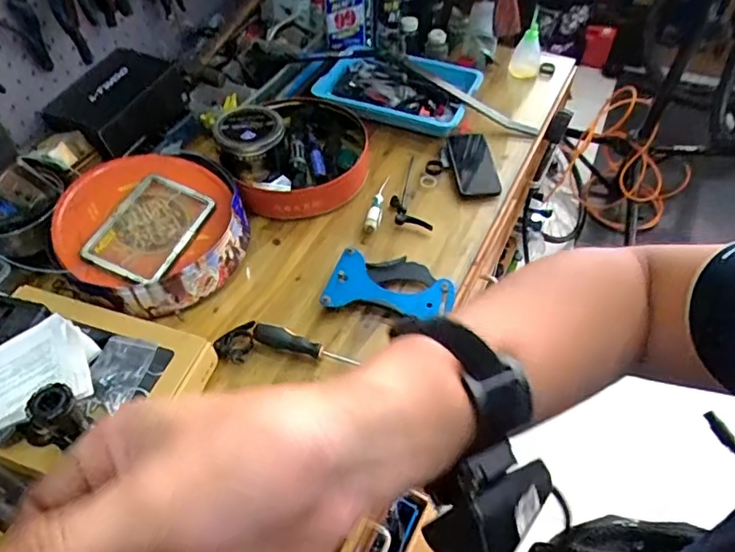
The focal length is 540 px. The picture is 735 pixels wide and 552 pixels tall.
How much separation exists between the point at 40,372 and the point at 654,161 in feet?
7.445

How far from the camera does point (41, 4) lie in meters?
0.850

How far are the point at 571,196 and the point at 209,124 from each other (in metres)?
1.694

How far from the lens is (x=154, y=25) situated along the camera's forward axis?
105.3 cm

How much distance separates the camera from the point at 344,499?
0.191m

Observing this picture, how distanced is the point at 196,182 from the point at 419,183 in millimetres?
403

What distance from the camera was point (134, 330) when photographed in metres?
0.739

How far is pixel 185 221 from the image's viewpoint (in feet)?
2.828

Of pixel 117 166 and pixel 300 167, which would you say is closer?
pixel 117 166

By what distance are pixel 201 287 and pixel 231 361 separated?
0.130 metres

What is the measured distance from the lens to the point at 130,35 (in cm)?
101.1

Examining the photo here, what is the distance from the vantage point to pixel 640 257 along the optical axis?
0.313 m

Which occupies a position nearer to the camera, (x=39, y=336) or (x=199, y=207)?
(x=39, y=336)

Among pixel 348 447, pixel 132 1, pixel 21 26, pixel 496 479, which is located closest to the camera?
pixel 348 447

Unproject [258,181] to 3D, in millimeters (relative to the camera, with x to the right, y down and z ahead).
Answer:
(-201, -174, 996)

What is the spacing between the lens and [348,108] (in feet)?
3.624

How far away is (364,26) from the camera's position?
1157 millimetres

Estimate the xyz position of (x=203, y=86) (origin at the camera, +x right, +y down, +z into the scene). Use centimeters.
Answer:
(-31.9, -36.8, 104.8)

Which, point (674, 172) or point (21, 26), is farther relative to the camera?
point (674, 172)

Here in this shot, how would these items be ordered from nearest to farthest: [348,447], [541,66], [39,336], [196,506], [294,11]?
[196,506] → [348,447] → [39,336] → [294,11] → [541,66]

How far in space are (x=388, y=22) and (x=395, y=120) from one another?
211mm

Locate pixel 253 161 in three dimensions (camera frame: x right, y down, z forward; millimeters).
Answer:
(-203, -204, 959)

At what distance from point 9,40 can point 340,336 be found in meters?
0.689
